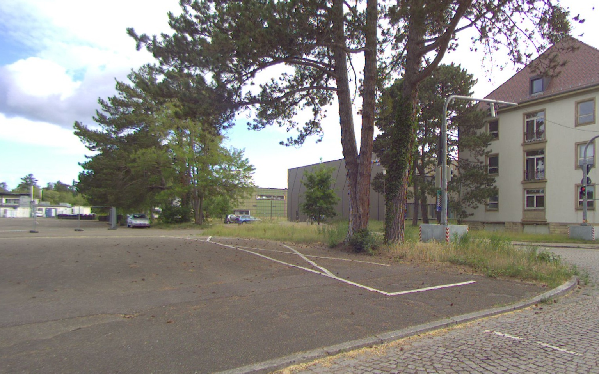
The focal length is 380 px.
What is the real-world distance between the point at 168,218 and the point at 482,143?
105ft

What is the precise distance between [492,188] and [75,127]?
43221mm

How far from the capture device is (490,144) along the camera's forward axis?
3907 centimetres

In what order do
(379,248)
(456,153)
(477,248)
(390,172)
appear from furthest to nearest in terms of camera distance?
(456,153)
(390,172)
(379,248)
(477,248)

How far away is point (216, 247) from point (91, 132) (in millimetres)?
36575

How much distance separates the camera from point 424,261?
10.3 m

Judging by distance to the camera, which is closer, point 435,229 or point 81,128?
point 435,229

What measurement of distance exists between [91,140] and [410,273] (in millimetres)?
43243

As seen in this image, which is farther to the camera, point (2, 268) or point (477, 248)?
point (477, 248)

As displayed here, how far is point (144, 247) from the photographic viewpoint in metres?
12.0

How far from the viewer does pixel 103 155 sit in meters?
41.1

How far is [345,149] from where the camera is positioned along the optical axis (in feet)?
46.8

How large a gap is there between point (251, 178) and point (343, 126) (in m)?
27.0

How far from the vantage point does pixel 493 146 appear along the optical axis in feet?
127

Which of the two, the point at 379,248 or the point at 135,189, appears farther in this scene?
the point at 135,189

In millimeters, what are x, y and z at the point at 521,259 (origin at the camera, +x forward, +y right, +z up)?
(9021, 5390, -1697)

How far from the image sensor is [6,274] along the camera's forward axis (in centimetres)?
765

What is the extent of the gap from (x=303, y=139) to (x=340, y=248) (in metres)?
7.99

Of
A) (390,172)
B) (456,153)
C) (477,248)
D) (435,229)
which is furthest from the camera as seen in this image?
(456,153)

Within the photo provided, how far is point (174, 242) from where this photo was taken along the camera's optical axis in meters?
13.5

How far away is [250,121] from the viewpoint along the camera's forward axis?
19732 millimetres

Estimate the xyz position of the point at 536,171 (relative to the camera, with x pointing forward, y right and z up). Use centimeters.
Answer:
(3818, 2414, 155)

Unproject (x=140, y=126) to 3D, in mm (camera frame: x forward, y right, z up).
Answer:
(44399, -17822, 6504)
